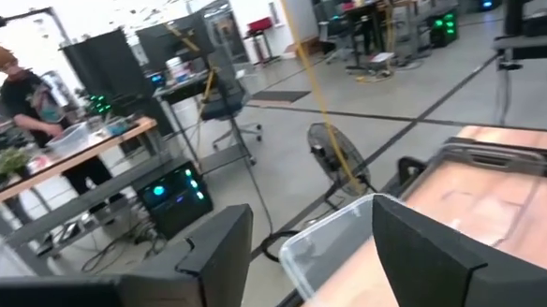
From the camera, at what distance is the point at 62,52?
2651mm

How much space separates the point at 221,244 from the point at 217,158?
10.367 feet

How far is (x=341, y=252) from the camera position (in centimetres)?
46.8

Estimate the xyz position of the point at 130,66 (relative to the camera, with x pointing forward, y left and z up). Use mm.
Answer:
(2784, 1302, 790)

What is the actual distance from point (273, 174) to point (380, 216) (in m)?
2.666

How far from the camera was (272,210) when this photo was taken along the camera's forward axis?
227.9 cm

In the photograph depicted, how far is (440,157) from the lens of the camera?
703 mm

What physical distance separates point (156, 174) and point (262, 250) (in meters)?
1.091

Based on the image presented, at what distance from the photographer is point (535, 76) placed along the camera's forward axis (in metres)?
2.686

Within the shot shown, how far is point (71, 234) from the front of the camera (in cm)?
237.1

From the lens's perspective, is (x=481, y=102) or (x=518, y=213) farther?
(x=481, y=102)

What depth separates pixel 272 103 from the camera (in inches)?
187.62

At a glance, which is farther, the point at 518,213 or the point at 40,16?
the point at 40,16

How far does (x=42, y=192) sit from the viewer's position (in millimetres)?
2839

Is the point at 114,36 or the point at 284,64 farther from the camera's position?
the point at 284,64

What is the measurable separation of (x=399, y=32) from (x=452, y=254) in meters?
5.198

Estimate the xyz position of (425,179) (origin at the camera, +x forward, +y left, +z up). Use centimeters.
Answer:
(67.2, -34.3, -5.8)
